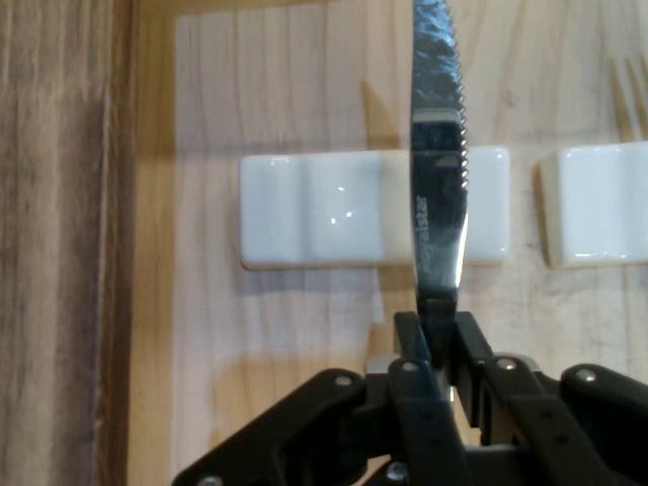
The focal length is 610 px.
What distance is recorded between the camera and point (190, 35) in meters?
0.28

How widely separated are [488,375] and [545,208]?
0.403 feet

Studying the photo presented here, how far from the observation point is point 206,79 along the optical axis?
0.27m

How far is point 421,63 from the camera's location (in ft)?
0.55

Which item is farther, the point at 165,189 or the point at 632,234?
the point at 165,189

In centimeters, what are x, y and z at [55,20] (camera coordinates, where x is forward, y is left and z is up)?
(16.0, 7.0, 5.7)

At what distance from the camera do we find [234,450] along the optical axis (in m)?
0.11

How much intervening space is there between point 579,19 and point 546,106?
0.130 feet

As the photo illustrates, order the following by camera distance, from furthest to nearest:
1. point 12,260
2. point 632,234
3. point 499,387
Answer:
point 632,234 → point 12,260 → point 499,387

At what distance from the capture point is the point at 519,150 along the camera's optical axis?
248 mm

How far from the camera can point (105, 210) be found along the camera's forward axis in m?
0.15

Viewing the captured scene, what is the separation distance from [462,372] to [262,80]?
0.16 m

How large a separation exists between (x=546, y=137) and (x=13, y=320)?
201 millimetres

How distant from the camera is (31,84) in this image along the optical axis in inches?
6.21

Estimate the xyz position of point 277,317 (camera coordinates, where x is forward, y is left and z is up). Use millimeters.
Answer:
(253, 19, -31)

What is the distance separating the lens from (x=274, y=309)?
9.97 inches

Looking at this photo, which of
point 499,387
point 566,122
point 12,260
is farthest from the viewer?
point 566,122

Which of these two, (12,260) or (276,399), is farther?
(276,399)

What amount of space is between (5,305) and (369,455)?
93mm

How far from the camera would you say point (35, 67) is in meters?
0.16

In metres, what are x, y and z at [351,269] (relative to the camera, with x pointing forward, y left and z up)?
(0.249, -0.011, -0.011)

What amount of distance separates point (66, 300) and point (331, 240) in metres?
0.11
